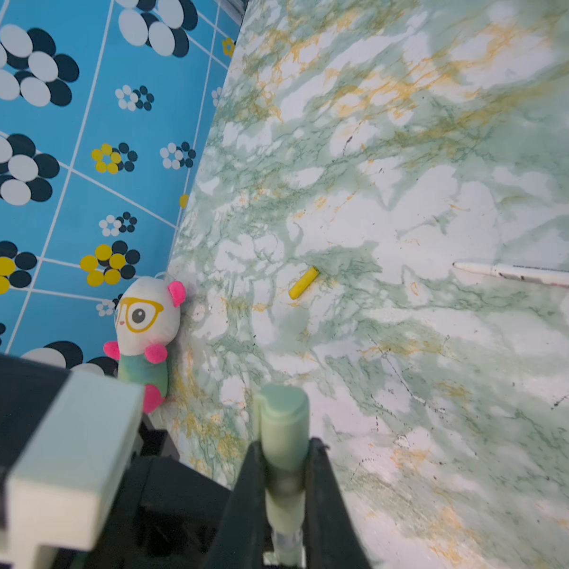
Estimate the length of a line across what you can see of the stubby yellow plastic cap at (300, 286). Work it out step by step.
True span ≈ 4.2 cm
Opposite edges: (291, 297), (317, 268)
Span in pixels = √((317 - 291)² + (297 - 268)²) = 39 px
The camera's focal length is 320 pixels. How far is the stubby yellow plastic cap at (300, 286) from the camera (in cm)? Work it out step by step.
Distance = focal length × true span / span in pixels = 320 × 4.2 / 39 = 34.5 cm
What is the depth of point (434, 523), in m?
0.234
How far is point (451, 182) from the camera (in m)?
0.273
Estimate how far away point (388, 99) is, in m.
0.331
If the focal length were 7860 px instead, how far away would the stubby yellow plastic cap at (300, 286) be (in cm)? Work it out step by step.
Distance = focal length × true span / span in pixels = 7860 × 4.2 / 39 = 846.5 cm
